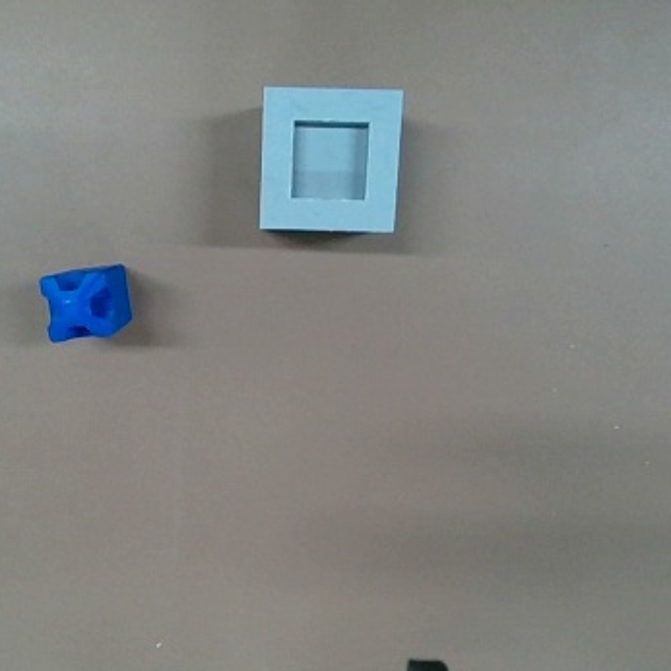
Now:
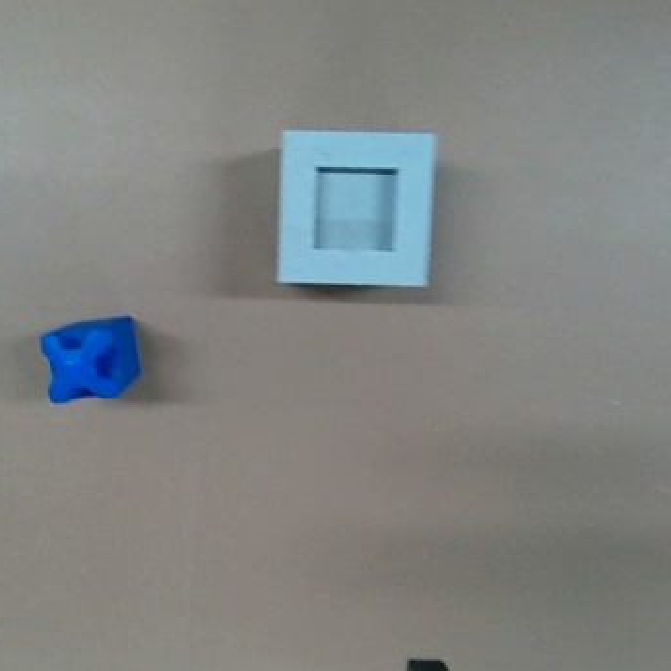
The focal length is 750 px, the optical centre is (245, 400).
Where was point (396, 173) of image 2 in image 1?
[368, 127]
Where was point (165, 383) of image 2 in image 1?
[156, 325]
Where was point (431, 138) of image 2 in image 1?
[400, 94]
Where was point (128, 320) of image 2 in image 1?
[121, 268]
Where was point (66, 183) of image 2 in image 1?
[63, 138]
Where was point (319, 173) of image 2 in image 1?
[296, 127]
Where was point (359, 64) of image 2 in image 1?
[335, 27]
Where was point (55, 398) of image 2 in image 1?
[53, 336]
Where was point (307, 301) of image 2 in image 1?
[287, 250]
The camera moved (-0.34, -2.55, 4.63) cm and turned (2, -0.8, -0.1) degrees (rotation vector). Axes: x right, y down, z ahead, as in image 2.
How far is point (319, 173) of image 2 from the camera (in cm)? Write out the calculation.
Match in image 1: (296, 127)
Lens distortion: small
With the camera's turn undone = (296, 127) rotated by (-2, 0.8, 0.1) degrees = (306, 156)
Parallax in y = 156 - 173 = -17 px
Pixels from centre = 156 - 400 = -244 px
Depth = (focal length * move down - pixels from centre * move ahead) / parallax = (750 * (-2.55) - (-244) * 4.63) / (-17) = (-1912.5 - (-1129.72)) / (-17) = -782.78 / (-17) = 46.0 cm
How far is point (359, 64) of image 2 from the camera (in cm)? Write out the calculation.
Match in image 1: (335, 27)
Lens distortion: small
With the camera's turn undone = (335, 27) rotated by (-2, 0.8, 0.1) degrees = (345, 59)
Parallax in x = 345 - 359 = -14 px
Pixels from centre = 345 - 245 = 100 px
Depth = (focal length * move right - pixels from centre * move ahead) / parallax = (750 * (-0.34) - 100 * 4.63) / (-14) = (-255 - 463) / (-14) = -718 / (-14) = 51.3 cm
